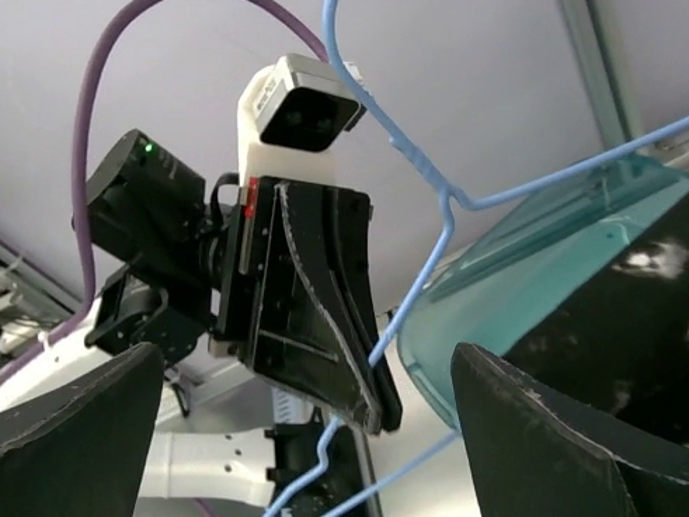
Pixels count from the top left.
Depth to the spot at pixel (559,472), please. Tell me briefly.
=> In camera coordinates, the spot at pixel (559,472) has a depth of 87 mm.
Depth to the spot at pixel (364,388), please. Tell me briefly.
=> In camera coordinates, the spot at pixel (364,388) has a depth of 232 mm.
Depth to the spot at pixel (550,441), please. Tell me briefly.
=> In camera coordinates, the spot at pixel (550,441) has a depth of 89 mm.
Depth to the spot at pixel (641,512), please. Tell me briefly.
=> In camera coordinates, the spot at pixel (641,512) has a depth of 65 mm.
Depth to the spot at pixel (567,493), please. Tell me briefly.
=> In camera coordinates, the spot at pixel (567,493) has a depth of 83 mm.
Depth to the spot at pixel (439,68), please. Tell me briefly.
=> In camera coordinates, the spot at pixel (439,68) has a depth of 618 mm.
